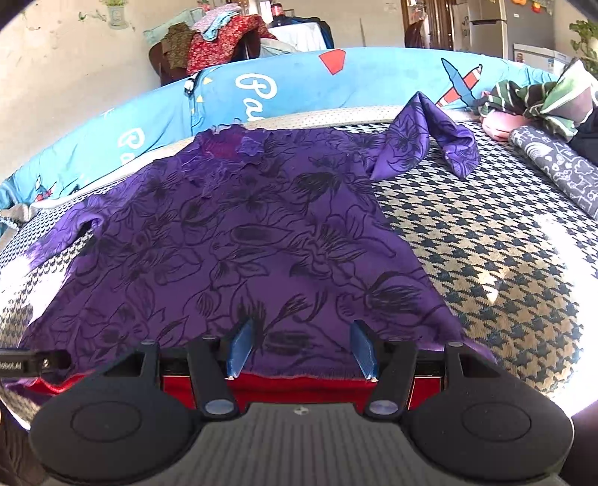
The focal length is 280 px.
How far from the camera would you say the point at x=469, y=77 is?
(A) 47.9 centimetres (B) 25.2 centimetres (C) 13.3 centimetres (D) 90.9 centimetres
A
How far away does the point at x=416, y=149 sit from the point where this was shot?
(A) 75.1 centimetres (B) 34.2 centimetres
B
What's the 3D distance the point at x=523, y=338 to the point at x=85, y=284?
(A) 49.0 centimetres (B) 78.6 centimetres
A
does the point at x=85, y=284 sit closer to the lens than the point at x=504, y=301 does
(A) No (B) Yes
A
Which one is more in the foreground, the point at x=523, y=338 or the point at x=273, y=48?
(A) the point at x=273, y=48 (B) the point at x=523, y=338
B
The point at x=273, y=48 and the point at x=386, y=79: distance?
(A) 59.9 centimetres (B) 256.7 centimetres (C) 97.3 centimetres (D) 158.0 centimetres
C
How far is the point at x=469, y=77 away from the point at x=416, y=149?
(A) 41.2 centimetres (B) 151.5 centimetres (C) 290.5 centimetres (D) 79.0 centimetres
A
